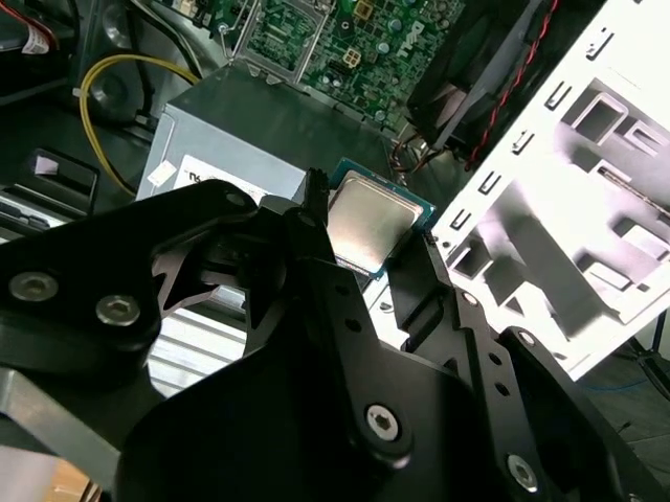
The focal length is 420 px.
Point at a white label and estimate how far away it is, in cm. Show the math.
Pixel: (194, 172)
Opposite edges: (179, 171), (254, 185)
Apparent size = sqrt((254 - 179)**2 + (185 - 171)**2) = 76 px
Actual size ~ 3.8 cm
Distance from the camera = focal length * actual size / apparent size = 420 * 3.8 / 76 = 21.0 cm
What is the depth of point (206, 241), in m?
0.100
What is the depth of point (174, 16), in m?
0.296
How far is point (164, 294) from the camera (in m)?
0.092
